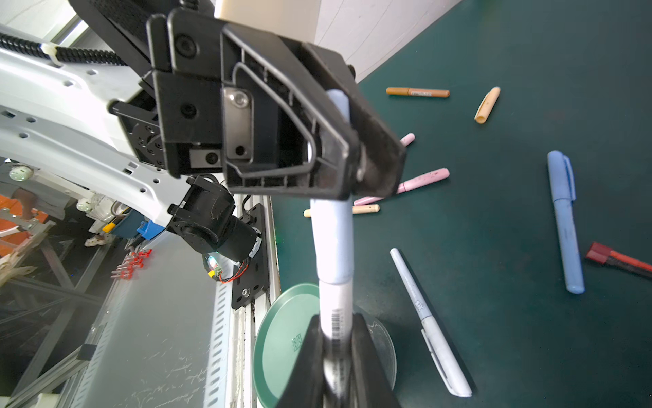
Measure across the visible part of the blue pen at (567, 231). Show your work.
Actual span ≈ 13.7 cm
Edges: (558, 151), (575, 293)
Span in pixels = √((575 − 558)² + (293 − 151)²) = 143 px
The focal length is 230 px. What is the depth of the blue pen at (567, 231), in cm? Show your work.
Distance from the camera = focal length × actual span ÷ span in pixels = 230 × 13.7 ÷ 143 = 22.0 cm
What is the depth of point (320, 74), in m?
0.095
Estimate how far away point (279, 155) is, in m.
0.108
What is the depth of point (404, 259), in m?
0.274
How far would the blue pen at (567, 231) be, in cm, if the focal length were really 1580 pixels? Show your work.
Distance from the camera = focal length × actual span ÷ span in pixels = 1580 × 13.7 ÷ 143 = 151.4 cm
